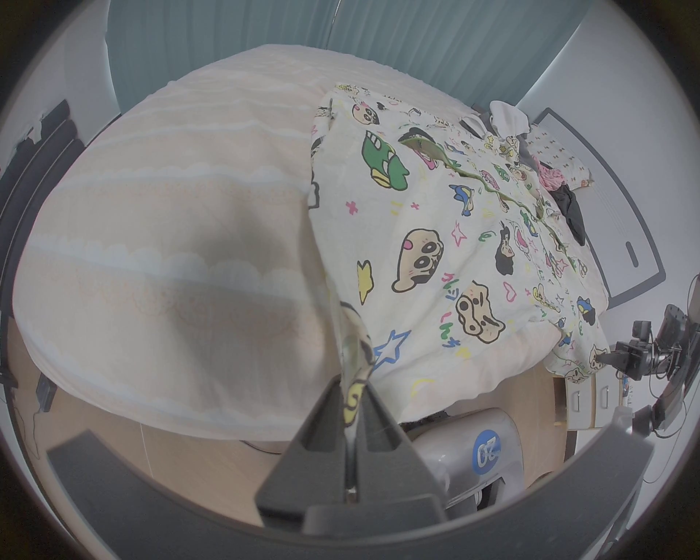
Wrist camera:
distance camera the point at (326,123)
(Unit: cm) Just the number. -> 16.2
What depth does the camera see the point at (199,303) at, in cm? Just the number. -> 7.9
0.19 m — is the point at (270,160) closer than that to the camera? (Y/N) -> Y.
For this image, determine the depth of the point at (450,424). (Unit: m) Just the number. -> 0.292
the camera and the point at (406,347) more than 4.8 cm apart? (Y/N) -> Y.
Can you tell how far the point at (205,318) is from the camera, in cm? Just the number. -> 7.8
